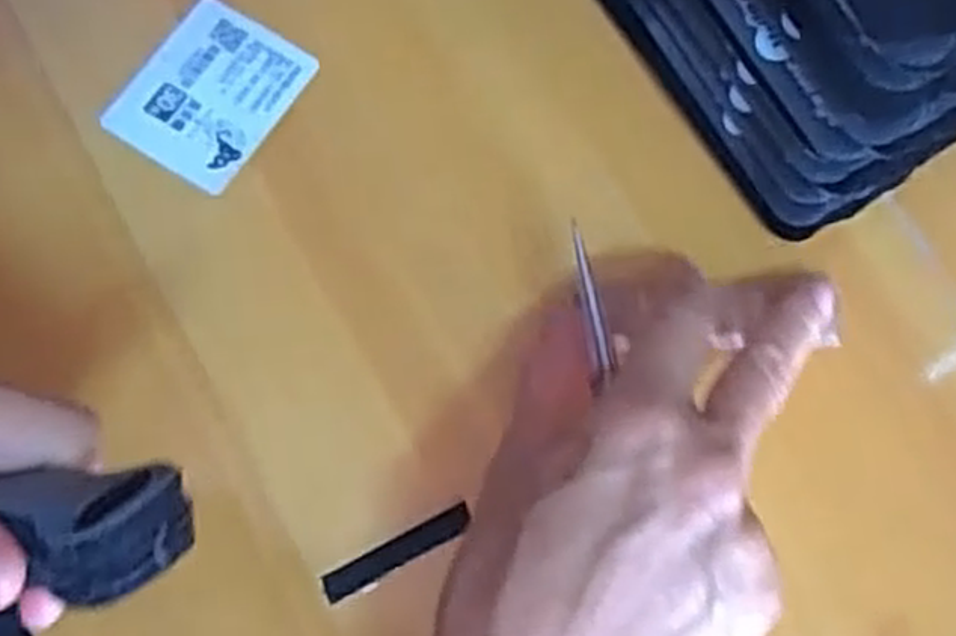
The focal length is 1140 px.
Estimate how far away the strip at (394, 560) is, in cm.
34.0
